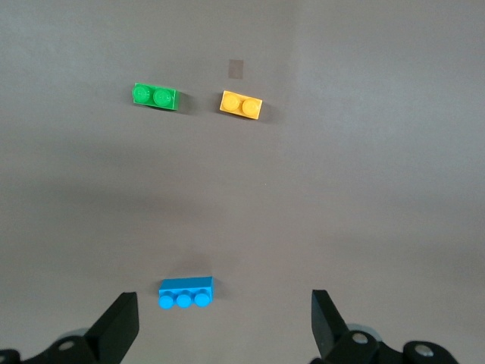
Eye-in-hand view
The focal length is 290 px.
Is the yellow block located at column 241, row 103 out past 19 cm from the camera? Yes.
